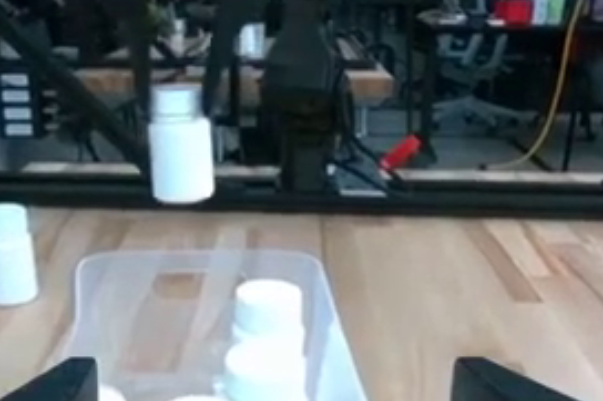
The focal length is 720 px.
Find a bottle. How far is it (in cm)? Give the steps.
Position in the image: (3, 229)
Endpoints: (0, 203), (11, 305)
Apparent span = √((11 − 0)² + (305 − 203)²) = 103 px
Physical span ≈ 7.6 cm
Depth = focal length × physical span ÷ apparent span = 720 × 7.6 ÷ 103 = 53.1 cm
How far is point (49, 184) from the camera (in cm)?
77.9
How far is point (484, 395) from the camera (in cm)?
9.7
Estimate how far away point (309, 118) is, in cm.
71.1
